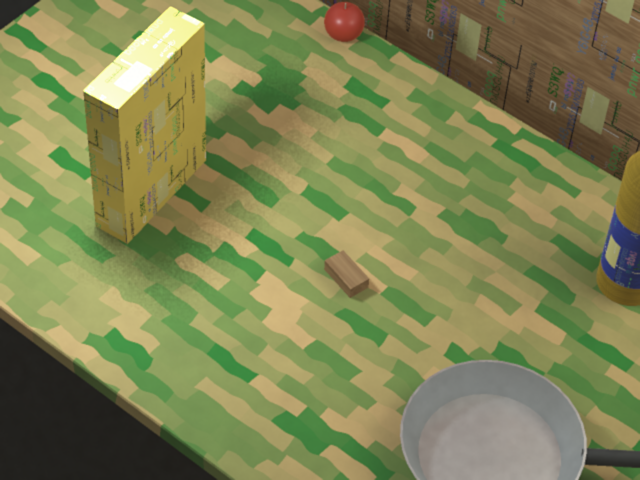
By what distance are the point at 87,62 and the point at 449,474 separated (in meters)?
0.889

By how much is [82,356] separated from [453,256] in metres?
0.541

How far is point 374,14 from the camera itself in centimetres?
316.1

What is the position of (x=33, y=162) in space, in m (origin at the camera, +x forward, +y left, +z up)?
(2.587, 0.418, 0.113)

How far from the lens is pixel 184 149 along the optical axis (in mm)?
2518

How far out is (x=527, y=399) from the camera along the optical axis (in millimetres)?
2351

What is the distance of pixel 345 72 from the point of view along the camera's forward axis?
2.726 meters

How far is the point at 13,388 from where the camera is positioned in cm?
331.4

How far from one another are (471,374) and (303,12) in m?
0.740

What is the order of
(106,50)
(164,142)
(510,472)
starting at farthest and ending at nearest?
1. (106,50)
2. (164,142)
3. (510,472)

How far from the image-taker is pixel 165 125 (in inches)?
95.53

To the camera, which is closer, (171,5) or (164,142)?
(164,142)

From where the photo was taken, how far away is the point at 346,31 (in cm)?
272.8

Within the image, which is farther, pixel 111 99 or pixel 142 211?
pixel 142 211

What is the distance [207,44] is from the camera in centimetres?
275.1

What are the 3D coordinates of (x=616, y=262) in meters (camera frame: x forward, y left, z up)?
(2.415, -0.404, -0.031)

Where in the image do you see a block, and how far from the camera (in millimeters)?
(346, 274), 2456 millimeters

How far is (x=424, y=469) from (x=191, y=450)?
303 mm
